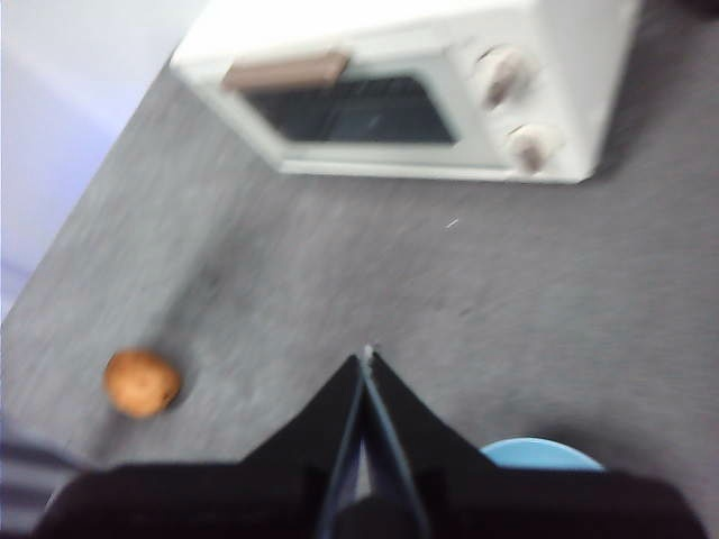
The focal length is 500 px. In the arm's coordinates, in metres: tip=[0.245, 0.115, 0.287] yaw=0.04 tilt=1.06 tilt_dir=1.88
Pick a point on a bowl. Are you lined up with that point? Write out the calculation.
Bowl: at (542, 455)
Where the gripper would land if lowered straight down: (548, 530)
Gap right in the image ≈ 0.011 m
Gap up in the image ≈ 0.038 m
Image right, in the arm's axes = (cos(yaw), sin(yaw)) = (cos(0.04), sin(0.04)) = (0.999, 0.040)
Image up, in the arm's axes = (-sin(yaw), cos(yaw)) = (-0.040, 0.999)
Move = gap right × image right + gap up × image up = 0.011 × (0.999, 0.040) + 0.038 × (-0.040, 0.999) = (0.009, 0.038) m
New position = tip + move = (0.245, 0.115) + (0.009, 0.038) = (0.254, 0.153) m
Length of the move = √(0.009² + 0.038²) = 0.039 m
Lined up (within 0.02 m)? 0.039 ≥ 0.02, so no
